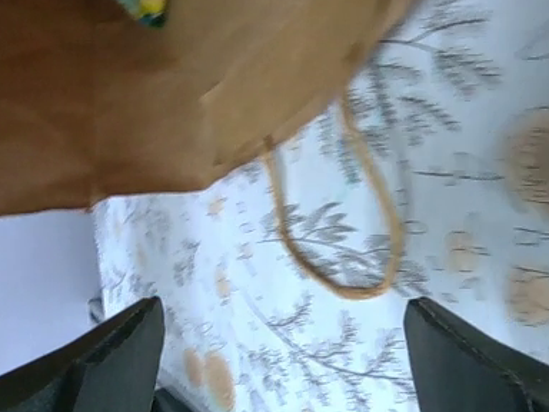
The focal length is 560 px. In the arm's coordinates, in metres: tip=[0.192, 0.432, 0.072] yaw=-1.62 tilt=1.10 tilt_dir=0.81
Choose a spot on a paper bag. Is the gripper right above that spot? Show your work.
Paper bag: at (13, 93)
Where the gripper would land: (450, 271)
Offset right in the image ≈ -0.243 m
Offset up in the image ≈ 0.059 m
Image right, in the arm's axes = (cos(yaw), sin(yaw)) = (cos(-1.62), sin(-1.62)) = (-0.049, -0.999)
Image up, in the arm's axes = (-sin(yaw), cos(yaw)) = (0.999, -0.049)
Move = offset right × image right + offset up × image up = -0.243 × (-0.049, -0.999) + 0.059 × (0.999, -0.049) = (0.071, 0.240) m
Target = tip + move = (0.192, 0.432) + (0.071, 0.240) = (0.263, 0.672) m
Distance to move = √(0.071² + 0.240²) = 0.250 m
Lined up (within 0.02 m)? 0.250 ≥ 0.02, so no
